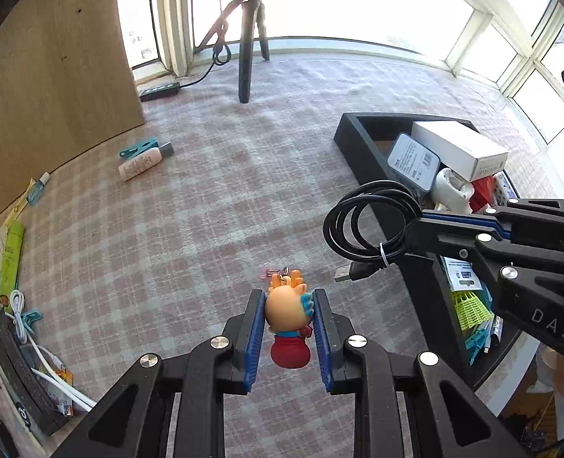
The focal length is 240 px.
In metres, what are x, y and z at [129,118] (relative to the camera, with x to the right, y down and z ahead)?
(-0.201, -0.145, 0.242)

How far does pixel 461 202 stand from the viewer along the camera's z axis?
8.75 inches

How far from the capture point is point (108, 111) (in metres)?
0.22

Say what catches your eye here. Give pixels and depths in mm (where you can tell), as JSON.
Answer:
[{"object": "black tray", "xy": [370, 146], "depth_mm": 222}, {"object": "green tube", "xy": [11, 258]}, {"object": "white cable", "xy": [18, 309]}]

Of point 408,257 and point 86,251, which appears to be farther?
point 86,251

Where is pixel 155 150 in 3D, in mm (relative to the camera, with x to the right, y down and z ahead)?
(-138, -86, 225)

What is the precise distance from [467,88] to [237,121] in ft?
2.52

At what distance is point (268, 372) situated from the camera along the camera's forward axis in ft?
0.53

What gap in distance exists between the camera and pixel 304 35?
14.71 inches

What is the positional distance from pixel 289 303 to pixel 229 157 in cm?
18.3

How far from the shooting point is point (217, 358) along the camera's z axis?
6.8cm

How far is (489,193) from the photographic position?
24.7 centimetres

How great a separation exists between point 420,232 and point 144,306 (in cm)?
20.9

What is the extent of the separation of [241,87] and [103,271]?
0.893ft

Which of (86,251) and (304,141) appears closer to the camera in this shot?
(86,251)

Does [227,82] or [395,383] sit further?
[227,82]

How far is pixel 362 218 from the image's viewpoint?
22.8 centimetres

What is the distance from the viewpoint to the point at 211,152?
0.24 m
